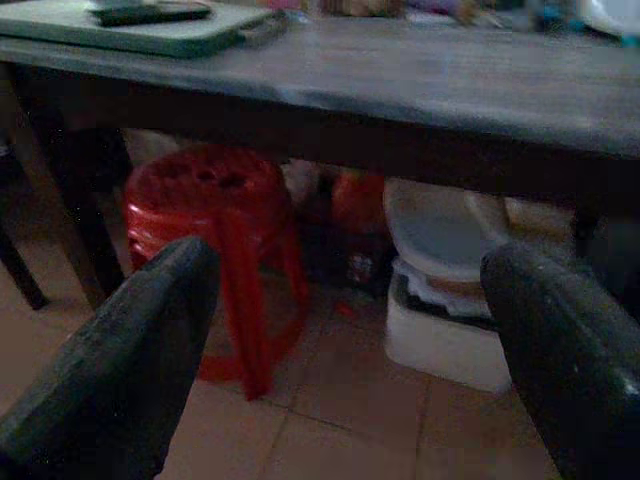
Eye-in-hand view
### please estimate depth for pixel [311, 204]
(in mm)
1061 mm

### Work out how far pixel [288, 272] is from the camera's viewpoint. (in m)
0.935 m

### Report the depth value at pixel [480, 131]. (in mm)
362 mm

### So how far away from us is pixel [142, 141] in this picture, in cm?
105.0 cm

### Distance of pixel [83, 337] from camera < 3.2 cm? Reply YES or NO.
NO

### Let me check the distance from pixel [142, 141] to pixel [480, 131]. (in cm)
92.8 cm

